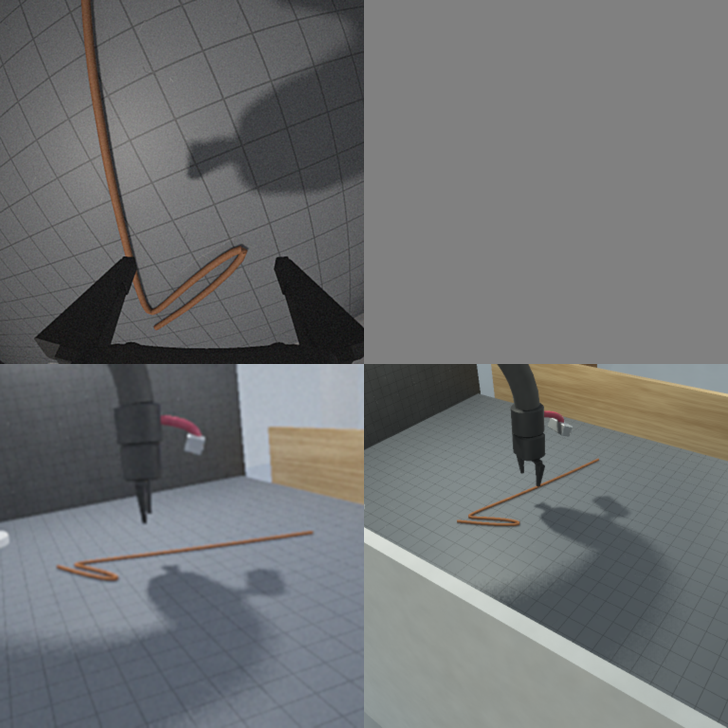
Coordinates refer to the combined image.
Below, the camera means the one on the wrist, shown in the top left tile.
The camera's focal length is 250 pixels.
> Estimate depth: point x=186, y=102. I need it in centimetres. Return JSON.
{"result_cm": 16.7}
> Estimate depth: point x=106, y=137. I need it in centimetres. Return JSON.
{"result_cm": 17.4}
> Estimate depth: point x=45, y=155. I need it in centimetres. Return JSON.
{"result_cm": 18.6}
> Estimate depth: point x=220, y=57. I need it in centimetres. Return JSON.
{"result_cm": 15.4}
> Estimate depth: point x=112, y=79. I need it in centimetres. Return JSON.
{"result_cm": 16.2}
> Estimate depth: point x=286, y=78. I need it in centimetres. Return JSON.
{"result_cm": 15.6}
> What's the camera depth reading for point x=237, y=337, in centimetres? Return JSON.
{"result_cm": 26.9}
